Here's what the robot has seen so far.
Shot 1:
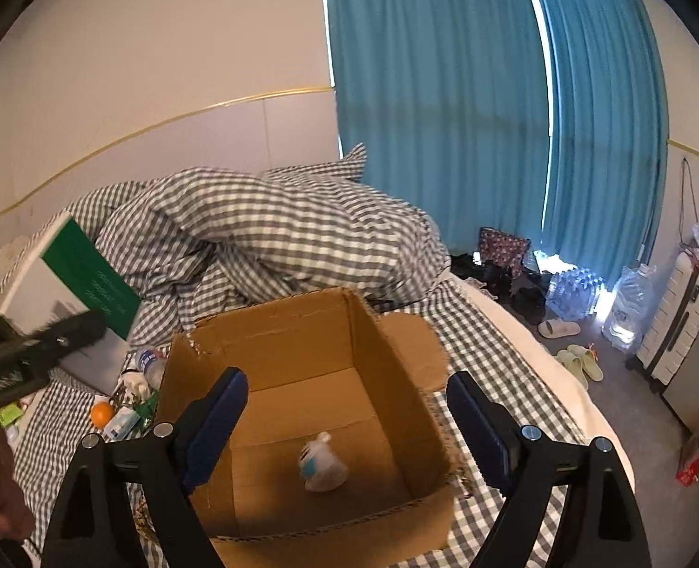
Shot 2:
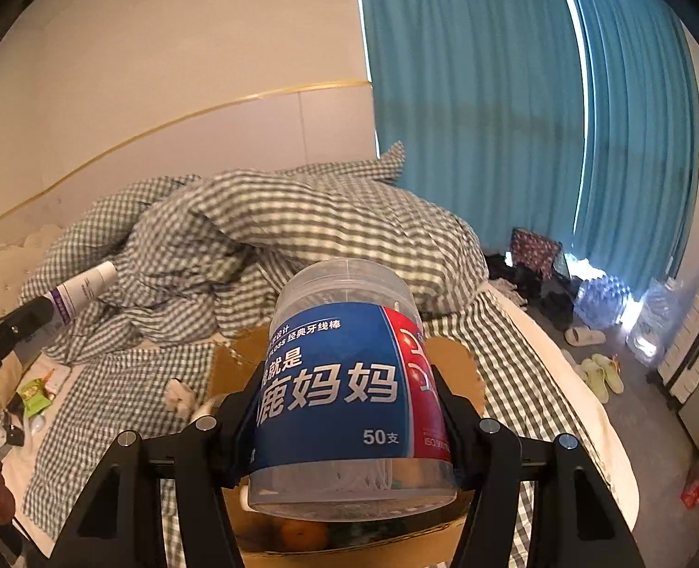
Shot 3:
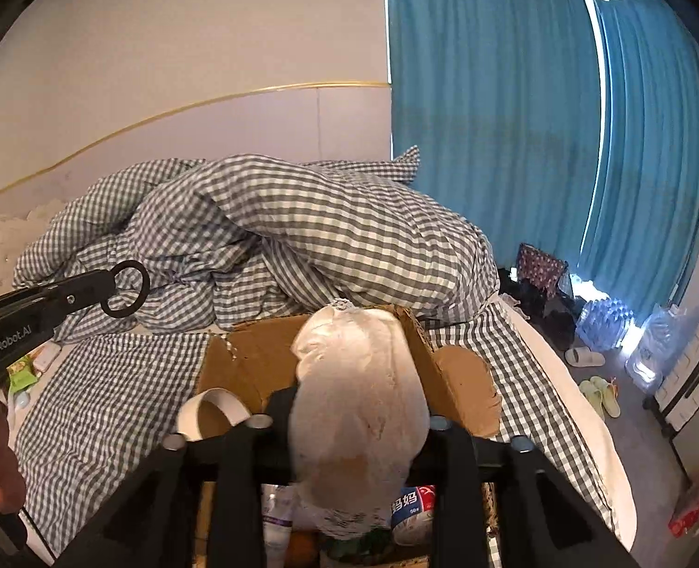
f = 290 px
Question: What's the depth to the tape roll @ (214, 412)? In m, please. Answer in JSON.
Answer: {"value_m": 0.237}

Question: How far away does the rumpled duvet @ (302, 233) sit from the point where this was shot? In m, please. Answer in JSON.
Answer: {"value_m": 0.363}

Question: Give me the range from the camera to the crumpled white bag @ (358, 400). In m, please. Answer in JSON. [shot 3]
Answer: {"value_m": 0.080}

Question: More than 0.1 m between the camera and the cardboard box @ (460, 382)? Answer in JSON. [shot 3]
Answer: {"value": true}

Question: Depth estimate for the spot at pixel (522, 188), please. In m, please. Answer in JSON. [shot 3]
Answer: {"value_m": 1.463}

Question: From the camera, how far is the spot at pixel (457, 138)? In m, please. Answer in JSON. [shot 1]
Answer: {"value_m": 1.448}

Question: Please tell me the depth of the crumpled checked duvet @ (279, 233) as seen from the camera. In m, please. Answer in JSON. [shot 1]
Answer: {"value_m": 0.370}

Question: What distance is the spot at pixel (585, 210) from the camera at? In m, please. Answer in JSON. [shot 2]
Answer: {"value_m": 1.552}

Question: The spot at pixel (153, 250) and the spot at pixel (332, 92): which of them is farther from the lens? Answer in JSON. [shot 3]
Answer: {"value": "spot at pixel (332, 92)"}

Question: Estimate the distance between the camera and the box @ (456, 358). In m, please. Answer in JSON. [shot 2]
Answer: {"value_m": 0.268}

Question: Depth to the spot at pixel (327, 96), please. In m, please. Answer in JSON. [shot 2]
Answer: {"value_m": 1.111}

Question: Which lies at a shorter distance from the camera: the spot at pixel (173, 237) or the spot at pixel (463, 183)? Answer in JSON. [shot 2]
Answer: {"value": "spot at pixel (173, 237)"}

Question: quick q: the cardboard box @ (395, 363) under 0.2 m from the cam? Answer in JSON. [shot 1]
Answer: {"value": false}

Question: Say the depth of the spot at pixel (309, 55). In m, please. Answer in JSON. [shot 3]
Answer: {"value_m": 0.983}

